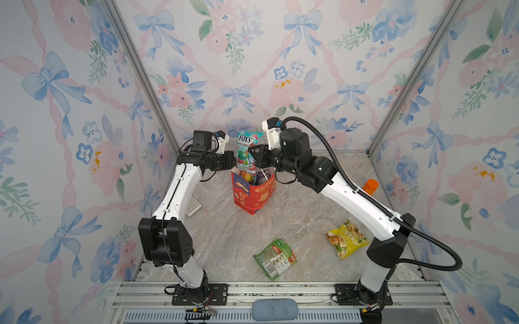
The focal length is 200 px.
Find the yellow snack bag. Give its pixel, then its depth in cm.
(346, 239), 85.4 cm
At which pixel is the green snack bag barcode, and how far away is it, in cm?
(277, 257), 82.9 cm
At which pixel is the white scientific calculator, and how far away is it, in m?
(193, 206), 0.979 m
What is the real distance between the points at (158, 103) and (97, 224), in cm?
62.2
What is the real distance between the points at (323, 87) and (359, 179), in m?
0.524
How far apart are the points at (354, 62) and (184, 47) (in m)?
0.724
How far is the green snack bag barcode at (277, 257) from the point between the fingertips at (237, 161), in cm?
43.1
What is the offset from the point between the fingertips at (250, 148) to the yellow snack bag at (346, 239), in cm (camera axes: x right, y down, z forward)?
39.6, 36.4, 17.8
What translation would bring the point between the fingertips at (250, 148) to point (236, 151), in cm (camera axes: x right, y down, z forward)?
-5.3, 0.3, 5.8
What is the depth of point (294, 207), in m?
0.996
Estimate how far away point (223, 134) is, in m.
0.769
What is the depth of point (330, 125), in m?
1.128
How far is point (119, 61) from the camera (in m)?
0.774
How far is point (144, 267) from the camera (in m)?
0.832
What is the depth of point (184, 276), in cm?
56.2
